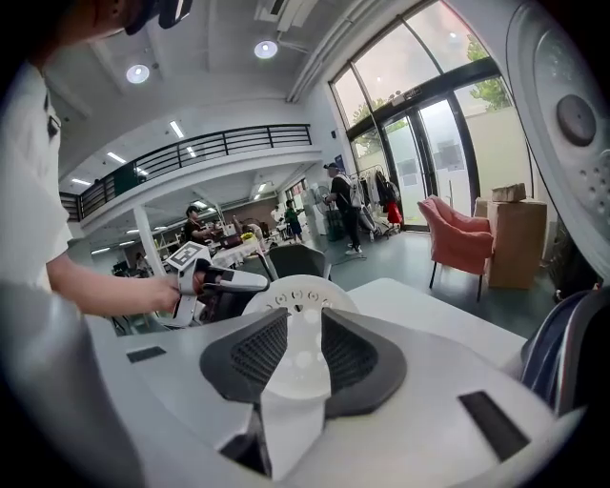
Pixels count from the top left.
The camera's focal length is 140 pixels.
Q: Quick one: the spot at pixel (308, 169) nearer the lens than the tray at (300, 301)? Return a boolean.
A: false
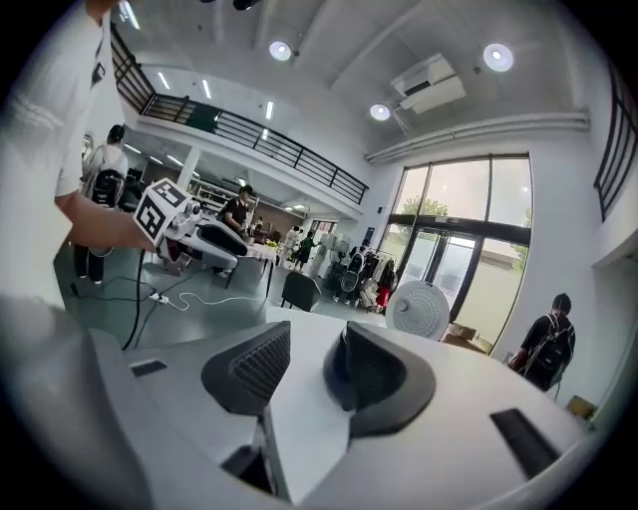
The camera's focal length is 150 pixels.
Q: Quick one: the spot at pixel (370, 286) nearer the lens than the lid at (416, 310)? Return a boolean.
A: false
